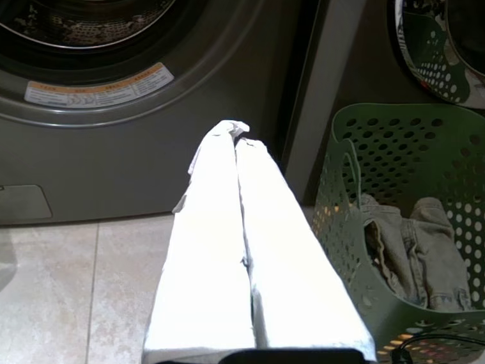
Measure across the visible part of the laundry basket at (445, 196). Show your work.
True span ≈ 35.6 cm
Edge pixels: (424, 105), (480, 338)
Apparent span = √((480 − 424)² + (338 − 105)²) = 240 px
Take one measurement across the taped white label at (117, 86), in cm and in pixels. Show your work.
True span ≈ 23.3 cm
Edge pixels: (26, 99), (174, 78)
Apparent span = √((174 − 26)² + (99 − 78)²) = 149 px
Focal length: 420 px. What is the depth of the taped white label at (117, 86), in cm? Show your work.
Distance from the camera = focal length × true span / apparent span = 420 × 23.3 / 149 = 65.7 cm
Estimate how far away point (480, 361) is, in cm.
69.9
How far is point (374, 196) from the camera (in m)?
0.817
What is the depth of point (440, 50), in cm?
59.6
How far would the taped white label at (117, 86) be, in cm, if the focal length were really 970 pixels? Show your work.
Distance from the camera = focal length × true span / apparent span = 970 × 23.3 / 149 = 151.7 cm
